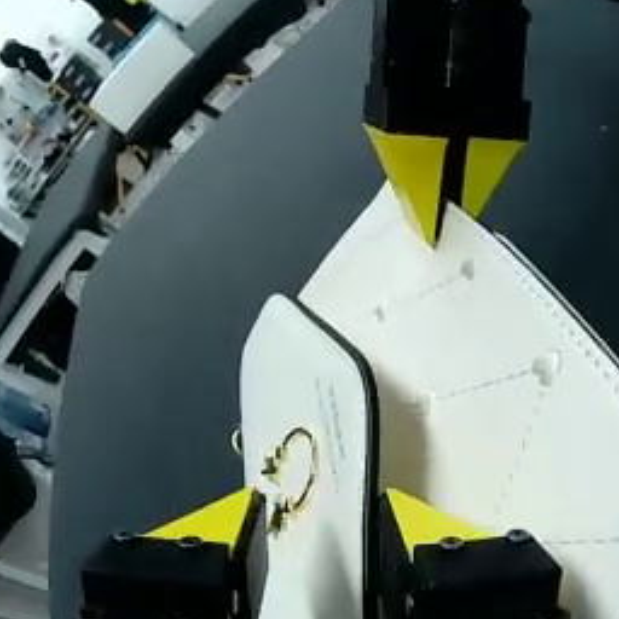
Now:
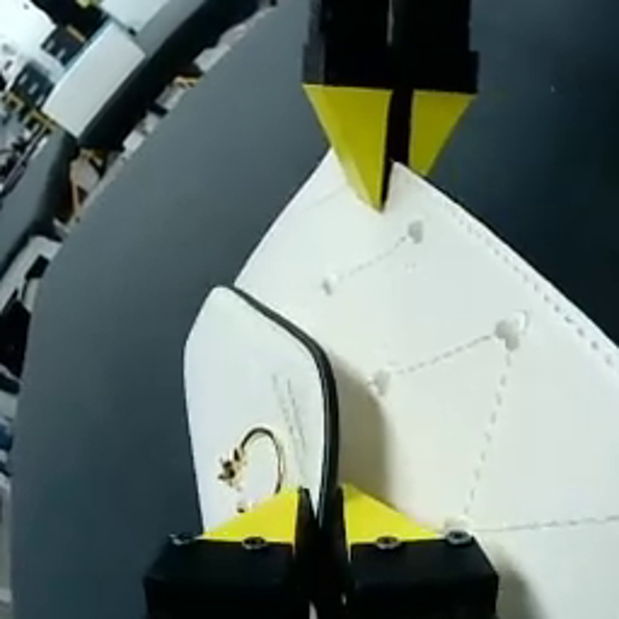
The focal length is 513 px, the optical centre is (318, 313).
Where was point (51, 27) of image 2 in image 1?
[98, 21]
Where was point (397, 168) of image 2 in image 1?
[451, 208]
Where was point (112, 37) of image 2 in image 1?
[160, 34]
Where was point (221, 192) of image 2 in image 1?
[271, 203]
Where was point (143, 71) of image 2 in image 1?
[192, 69]
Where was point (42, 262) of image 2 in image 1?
[87, 256]
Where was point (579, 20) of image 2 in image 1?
out of view
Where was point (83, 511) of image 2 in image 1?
[125, 507]
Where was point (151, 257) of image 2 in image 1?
[200, 263]
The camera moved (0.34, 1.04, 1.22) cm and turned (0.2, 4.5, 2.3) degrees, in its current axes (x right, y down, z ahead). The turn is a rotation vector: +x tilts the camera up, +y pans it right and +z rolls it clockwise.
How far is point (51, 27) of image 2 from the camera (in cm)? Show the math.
In image 1: (98, 21)
Lens distortion: too large to triangulate
Estimated depth ≈ 408.4 cm
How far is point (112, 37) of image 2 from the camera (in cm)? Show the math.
In image 1: (160, 34)
Lens distortion: too large to triangulate
Estimated depth ≈ 130.4 cm
